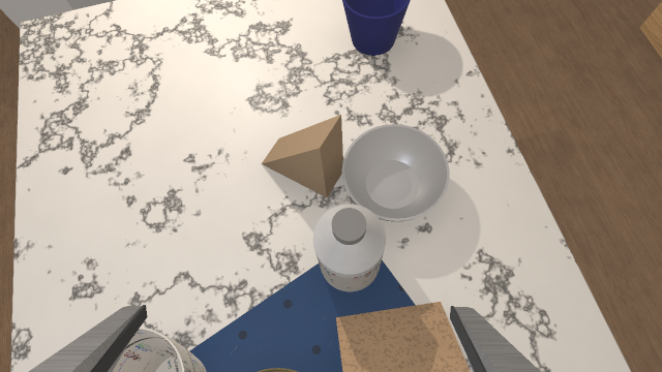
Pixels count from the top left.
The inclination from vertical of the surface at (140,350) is 9 deg.
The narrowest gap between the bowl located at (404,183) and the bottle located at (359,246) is 0.5 in.
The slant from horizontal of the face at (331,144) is 90 deg.
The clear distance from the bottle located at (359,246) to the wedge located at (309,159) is 2.0 in.
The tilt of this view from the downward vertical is 23 deg.
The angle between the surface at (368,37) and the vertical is 9 deg.
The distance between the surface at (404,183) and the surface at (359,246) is 6.8 in.
